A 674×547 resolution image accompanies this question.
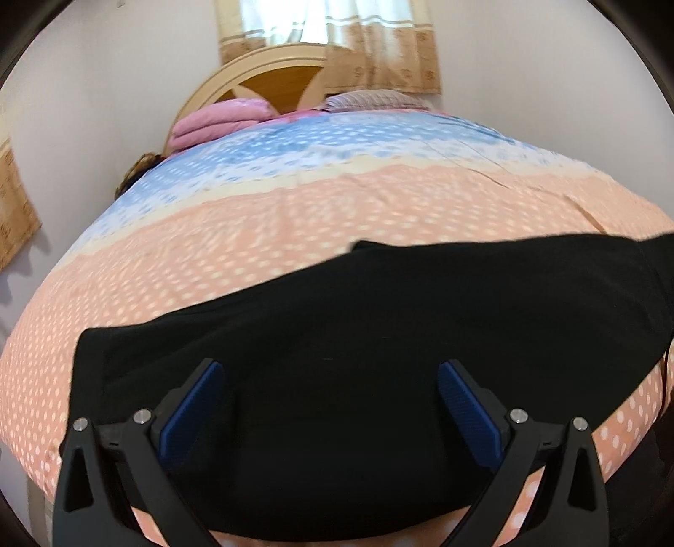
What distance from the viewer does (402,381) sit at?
0.109m

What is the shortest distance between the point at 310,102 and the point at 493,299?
1780mm

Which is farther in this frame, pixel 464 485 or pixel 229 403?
pixel 229 403

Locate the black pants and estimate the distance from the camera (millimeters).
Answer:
(358, 337), 131 millimeters

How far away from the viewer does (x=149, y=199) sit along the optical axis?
1.582 ft

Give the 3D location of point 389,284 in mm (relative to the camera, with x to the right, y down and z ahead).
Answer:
(35, -2, 150)

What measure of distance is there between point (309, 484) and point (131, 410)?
10.9cm

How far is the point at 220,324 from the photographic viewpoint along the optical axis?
0.147m

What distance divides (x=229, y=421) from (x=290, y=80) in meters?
1.846

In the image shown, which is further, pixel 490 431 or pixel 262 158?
pixel 262 158

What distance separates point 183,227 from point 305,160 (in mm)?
261

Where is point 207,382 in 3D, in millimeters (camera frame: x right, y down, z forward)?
(-48, 38, 90)

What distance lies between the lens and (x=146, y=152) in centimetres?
140.2

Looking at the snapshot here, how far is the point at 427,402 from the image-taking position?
0.323ft

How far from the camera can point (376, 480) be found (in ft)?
0.249

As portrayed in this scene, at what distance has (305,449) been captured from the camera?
9.0 centimetres

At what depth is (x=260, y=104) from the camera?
114.8cm

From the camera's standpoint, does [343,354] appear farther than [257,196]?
No
